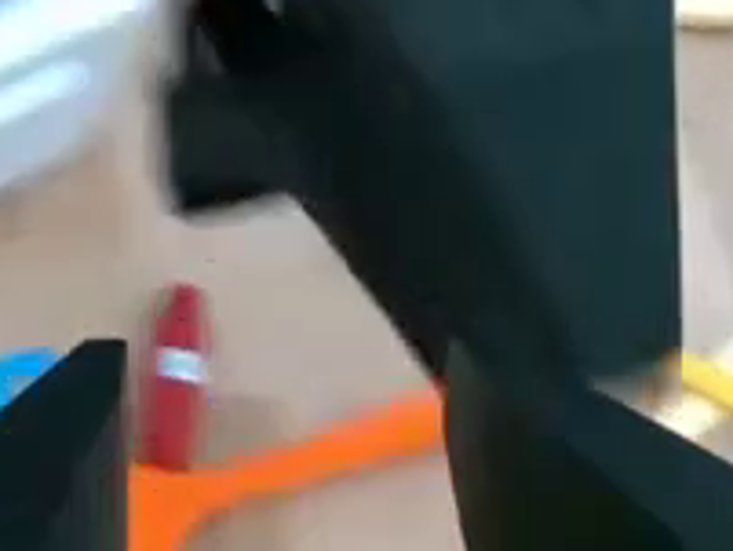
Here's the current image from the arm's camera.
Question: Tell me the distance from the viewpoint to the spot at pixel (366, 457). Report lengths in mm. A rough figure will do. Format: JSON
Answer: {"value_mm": 363}

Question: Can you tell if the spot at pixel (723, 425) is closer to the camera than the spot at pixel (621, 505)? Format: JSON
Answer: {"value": false}

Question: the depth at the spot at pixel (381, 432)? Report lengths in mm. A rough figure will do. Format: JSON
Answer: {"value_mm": 364}

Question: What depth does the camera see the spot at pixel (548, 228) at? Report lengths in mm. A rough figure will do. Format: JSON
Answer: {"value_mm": 120}

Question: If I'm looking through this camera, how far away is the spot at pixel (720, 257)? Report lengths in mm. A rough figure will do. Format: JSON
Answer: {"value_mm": 472}

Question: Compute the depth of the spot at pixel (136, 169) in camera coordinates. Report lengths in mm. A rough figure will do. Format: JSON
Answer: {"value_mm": 396}

